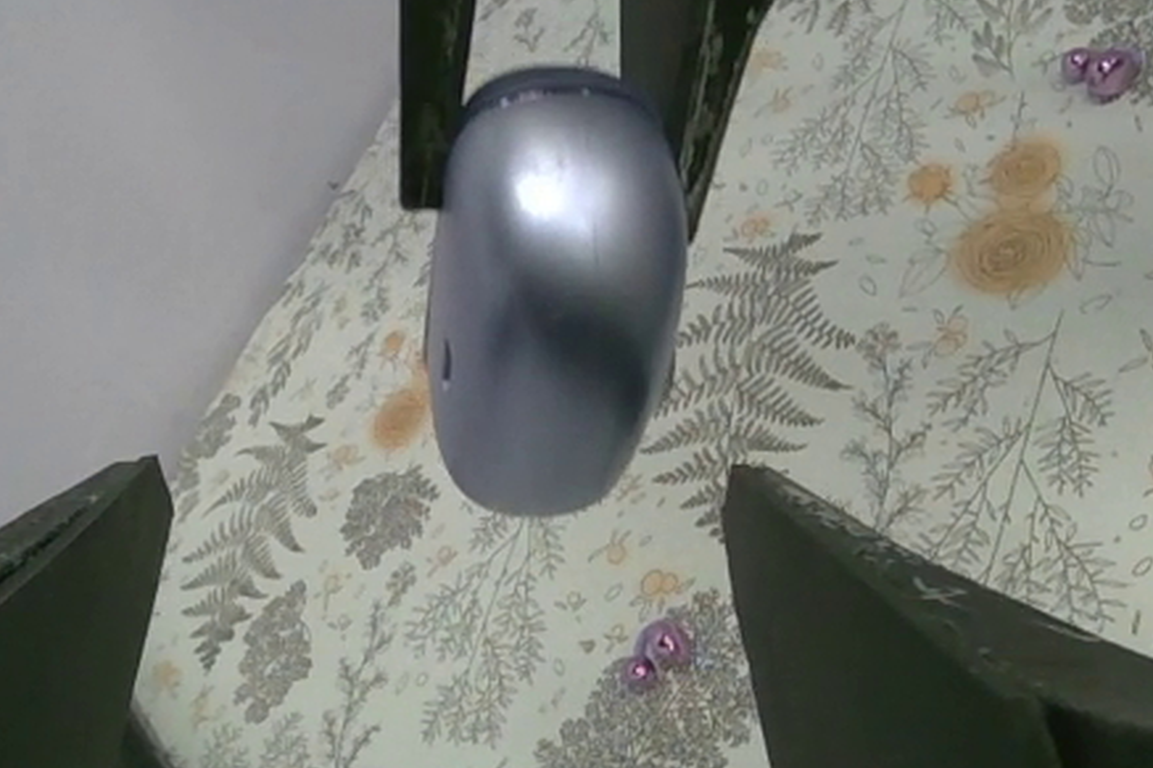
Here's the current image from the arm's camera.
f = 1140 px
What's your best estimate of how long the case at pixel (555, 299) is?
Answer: Around 57 mm.
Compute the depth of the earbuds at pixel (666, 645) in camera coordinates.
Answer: Around 439 mm.
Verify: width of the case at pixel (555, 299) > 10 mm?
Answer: Yep.
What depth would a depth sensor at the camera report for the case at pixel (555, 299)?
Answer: Around 123 mm.
